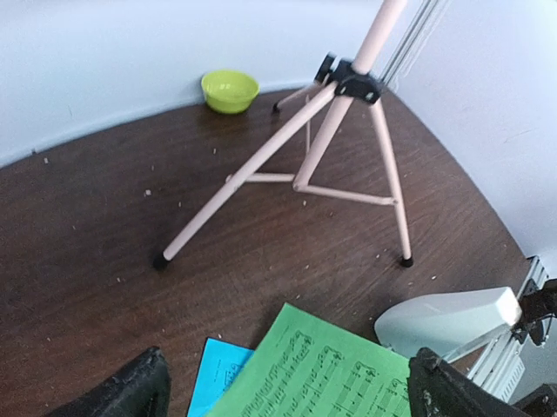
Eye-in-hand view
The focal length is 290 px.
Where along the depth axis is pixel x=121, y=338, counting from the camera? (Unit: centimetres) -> About 30.2 centimetres.
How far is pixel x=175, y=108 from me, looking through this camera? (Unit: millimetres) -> I'd say 519 millimetres.
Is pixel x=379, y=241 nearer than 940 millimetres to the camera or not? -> yes
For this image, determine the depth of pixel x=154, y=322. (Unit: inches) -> It's about 12.8 inches away.
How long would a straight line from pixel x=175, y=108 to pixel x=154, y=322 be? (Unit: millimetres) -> Estimated: 399 millimetres.
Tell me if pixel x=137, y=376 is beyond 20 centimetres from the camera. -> no
